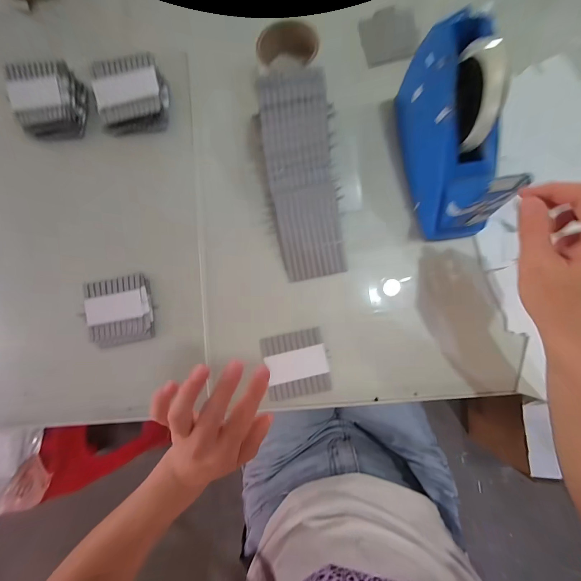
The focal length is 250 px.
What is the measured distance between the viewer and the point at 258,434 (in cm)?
23.2

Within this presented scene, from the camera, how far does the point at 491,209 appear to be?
10.64 inches

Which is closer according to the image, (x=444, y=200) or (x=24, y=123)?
(x=444, y=200)

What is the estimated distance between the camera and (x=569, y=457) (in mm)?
237

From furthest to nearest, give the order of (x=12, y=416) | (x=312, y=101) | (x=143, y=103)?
(x=12, y=416) → (x=143, y=103) → (x=312, y=101)

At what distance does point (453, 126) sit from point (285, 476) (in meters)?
0.50

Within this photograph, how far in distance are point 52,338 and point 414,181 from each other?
0.65m

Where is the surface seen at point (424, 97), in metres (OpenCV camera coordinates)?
(0.152, -0.219, 0.289)

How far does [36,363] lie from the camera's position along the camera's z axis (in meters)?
0.44

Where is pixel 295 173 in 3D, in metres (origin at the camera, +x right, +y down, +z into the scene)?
(0.007, -0.148, 0.322)

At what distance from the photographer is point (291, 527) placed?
0.32 m

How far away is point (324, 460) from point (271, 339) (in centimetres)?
21.5

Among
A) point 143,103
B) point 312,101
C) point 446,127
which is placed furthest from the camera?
point 143,103

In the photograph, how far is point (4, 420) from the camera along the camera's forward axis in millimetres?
407

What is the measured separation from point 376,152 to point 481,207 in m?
0.15

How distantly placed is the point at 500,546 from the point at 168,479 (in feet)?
4.25

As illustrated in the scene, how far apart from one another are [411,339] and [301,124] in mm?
298

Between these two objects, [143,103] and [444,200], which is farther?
[143,103]

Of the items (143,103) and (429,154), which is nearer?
(429,154)

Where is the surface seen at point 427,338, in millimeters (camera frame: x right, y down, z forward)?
(173, 61, 322)

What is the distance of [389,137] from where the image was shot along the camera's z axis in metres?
0.35

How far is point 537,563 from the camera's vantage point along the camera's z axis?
82.6 centimetres

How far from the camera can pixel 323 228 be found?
12.99 inches
